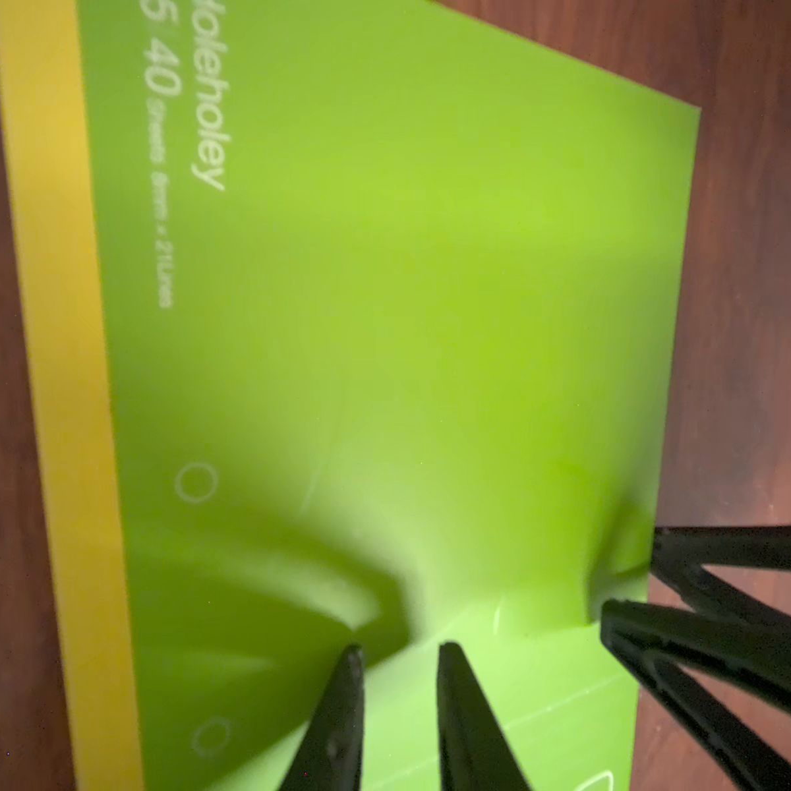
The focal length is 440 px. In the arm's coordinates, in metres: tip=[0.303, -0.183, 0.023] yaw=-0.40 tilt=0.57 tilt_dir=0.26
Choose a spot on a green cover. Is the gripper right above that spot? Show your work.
Green cover: pixel (398, 309)
Going straight down, the gripper lands at: (389, 629)
Error right in the picture ~ 0.001 m
Error up in the picture ~ 0.069 m
Picture right, in the arm's axes = (cos(yaw), sin(yaw)) = (cos(-0.40), sin(-0.40)) = (0.921, -0.389)
Picture up, in the arm's axes = (-sin(yaw), cos(yaw)) = (0.389, 0.921)
Move = error right * picture right + error up * picture up = 0.001 * (0.921, -0.389) + 0.069 * (0.389, 0.921) = (0.028, 0.063) m
Goal = tip + move = (0.303, -0.183) + (0.028, 0.063) = (0.331, -0.120) m
Length of the move = sqrt(0.028**2 + 0.063**2) = 0.069 m
Lined up (within 0.02 m)? 0.069 >= 0.02, so no
